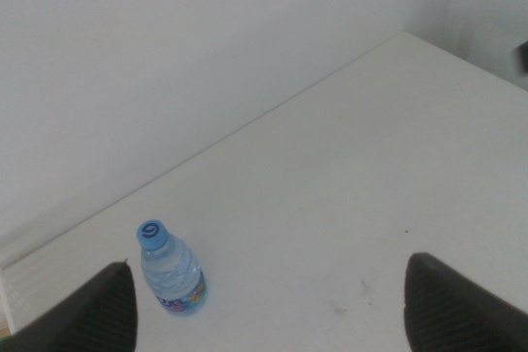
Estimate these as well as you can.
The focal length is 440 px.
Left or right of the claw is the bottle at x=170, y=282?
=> I'm going with left.
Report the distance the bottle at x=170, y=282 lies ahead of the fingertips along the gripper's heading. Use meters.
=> Around 0.339 meters to go.
